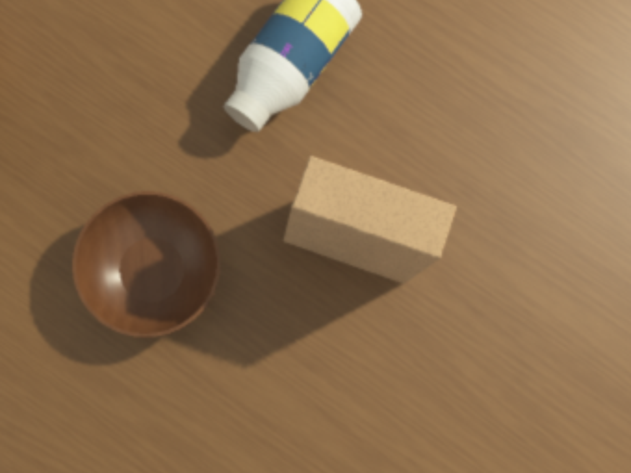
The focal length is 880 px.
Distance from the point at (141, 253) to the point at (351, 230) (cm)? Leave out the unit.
17

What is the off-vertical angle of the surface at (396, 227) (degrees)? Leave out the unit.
90

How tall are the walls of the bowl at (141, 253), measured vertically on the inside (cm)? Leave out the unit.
3

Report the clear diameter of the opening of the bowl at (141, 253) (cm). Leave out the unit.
9

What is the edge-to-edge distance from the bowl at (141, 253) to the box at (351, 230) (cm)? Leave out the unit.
5

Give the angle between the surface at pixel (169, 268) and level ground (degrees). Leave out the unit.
0

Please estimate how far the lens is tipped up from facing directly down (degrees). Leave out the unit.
11

